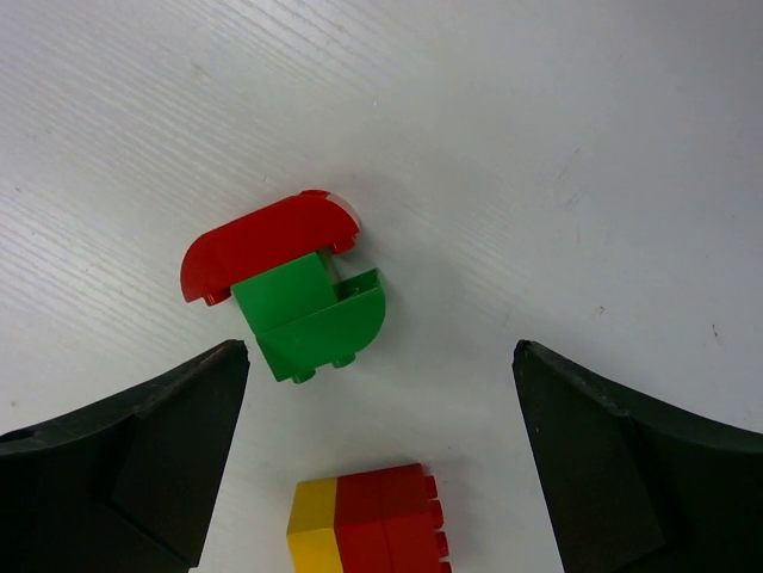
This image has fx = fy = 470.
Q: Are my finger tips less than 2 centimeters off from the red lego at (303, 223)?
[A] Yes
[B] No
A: [B]
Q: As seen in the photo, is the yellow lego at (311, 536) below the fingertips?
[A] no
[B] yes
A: [B]
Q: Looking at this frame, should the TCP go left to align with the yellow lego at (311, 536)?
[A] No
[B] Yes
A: [B]
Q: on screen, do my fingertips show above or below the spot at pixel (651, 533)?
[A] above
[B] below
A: [A]
